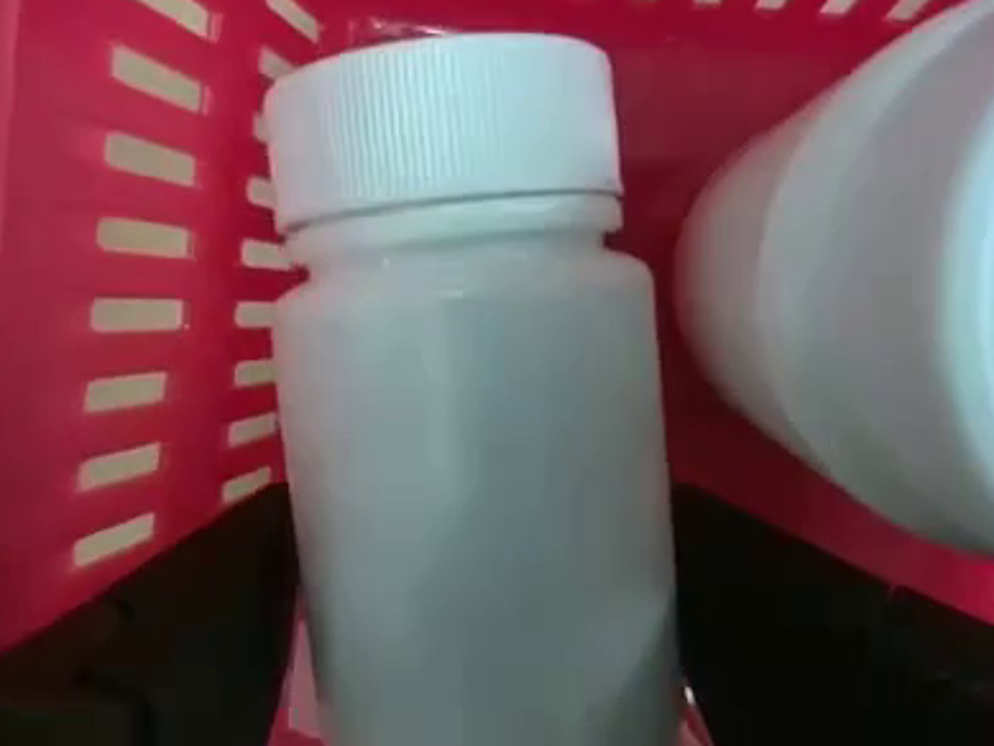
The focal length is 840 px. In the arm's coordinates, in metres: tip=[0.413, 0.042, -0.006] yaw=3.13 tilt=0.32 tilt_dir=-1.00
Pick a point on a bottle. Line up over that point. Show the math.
Bottle: pixel (461, 415)
Spot straight below the gripper: (497, 524)
Error right in the image ≈ 0.000 m
Error up in the image ≈ 0.018 m
Image right, in the arm's axes = (cos(yaw), sin(yaw)) = (cos(3.13), sin(3.13)) = (-1.000, 0.012)
Image up, in the arm's axes = (-sin(yaw), cos(yaw)) = (-0.012, -1.000)
Move = error right × image right + error up × image up = 0.000 × (-1.000, 0.012) + 0.018 × (-0.012, -1.000) = (0.000, -0.018) m
Goal = tip + move = (0.413, 0.042) + (0.000, -0.018) = (0.413, 0.024) m
Distance to move = √(0.000² + (-0.018)²) = 0.018 m
Lined up to begin with (within 0.02 m)? 0.018 < 0.02, so yes
